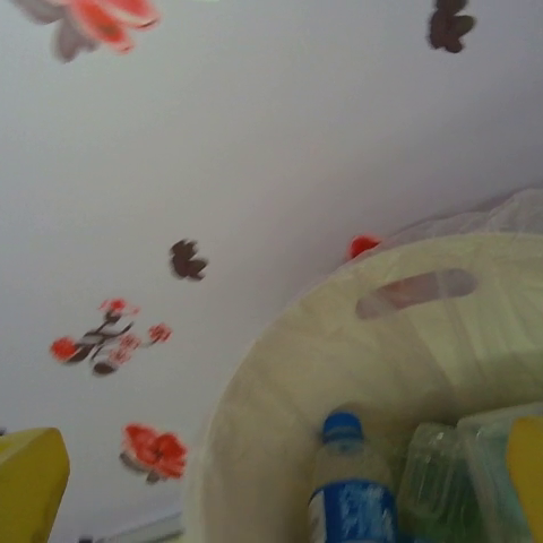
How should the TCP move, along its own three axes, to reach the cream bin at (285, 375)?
0.4 cm to the right, 12.8 cm down, 18.9 cm forward
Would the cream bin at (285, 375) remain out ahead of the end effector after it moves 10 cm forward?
Yes
